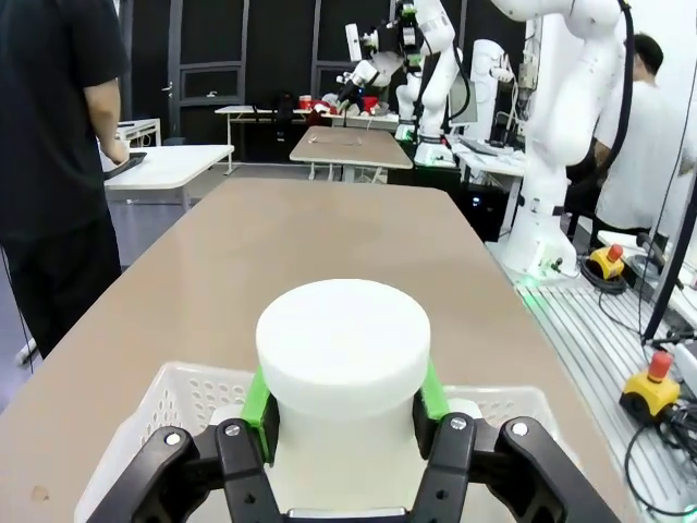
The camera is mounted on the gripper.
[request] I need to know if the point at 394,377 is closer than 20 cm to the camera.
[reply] yes
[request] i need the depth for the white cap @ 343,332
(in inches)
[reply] 4.4
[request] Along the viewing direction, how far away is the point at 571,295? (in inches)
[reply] 32.8
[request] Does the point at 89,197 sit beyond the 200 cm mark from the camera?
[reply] no
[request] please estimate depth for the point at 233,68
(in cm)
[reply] 439.4
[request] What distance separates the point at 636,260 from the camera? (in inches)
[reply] 35.4
